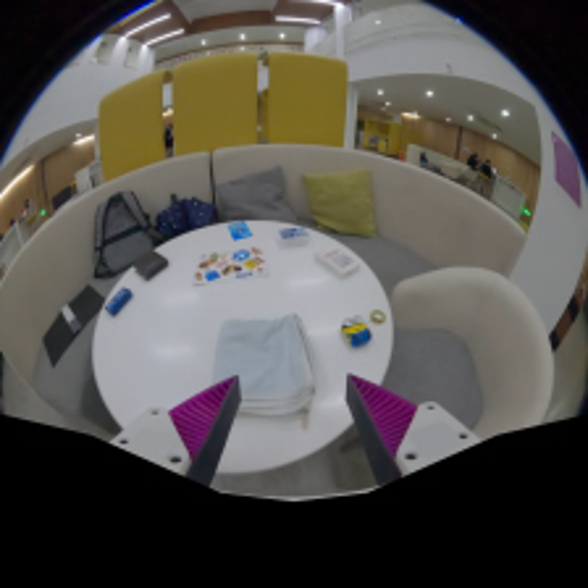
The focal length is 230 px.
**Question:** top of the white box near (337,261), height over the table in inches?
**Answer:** about 0.9 inches

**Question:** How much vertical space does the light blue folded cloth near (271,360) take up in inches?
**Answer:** about 1.1 inches

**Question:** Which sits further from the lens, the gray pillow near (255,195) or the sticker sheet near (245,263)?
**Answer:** the gray pillow

